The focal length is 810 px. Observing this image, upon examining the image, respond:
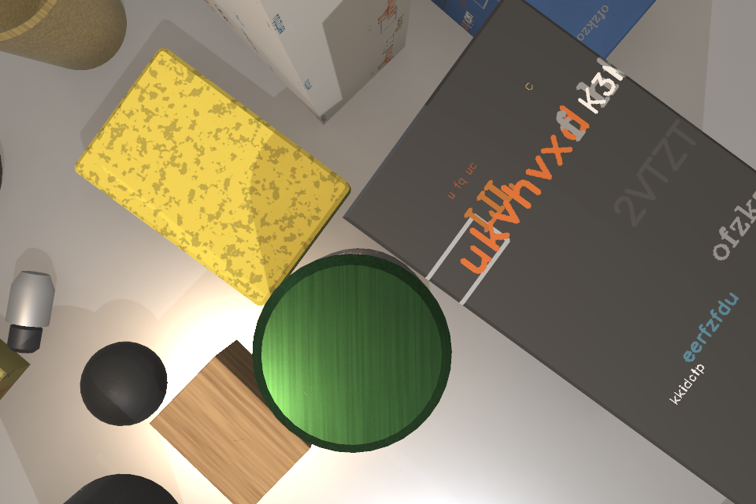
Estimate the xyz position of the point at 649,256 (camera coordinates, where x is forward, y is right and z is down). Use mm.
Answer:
(184, 61, 1)

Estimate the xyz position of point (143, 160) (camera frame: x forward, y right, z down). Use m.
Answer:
(0.381, -0.110, -0.043)

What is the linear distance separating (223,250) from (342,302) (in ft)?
0.346

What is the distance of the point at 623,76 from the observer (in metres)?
0.183

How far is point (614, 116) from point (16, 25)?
30.7 cm

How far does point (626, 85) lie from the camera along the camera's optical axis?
18.3 centimetres

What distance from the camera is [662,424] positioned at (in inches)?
7.27

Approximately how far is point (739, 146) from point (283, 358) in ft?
0.843

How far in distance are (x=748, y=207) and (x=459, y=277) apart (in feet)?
0.220

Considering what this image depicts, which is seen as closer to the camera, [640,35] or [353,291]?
[353,291]

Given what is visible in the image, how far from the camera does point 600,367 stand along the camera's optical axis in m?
0.184

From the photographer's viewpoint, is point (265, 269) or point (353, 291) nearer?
point (353, 291)

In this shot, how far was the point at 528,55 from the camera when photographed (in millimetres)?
183

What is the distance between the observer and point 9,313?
390 mm

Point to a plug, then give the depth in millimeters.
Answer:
(29, 310), 388 millimeters

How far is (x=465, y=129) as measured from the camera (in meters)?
0.183

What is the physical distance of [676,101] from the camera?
40.5 cm

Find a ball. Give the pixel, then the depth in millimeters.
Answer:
(124,383), 369 millimeters
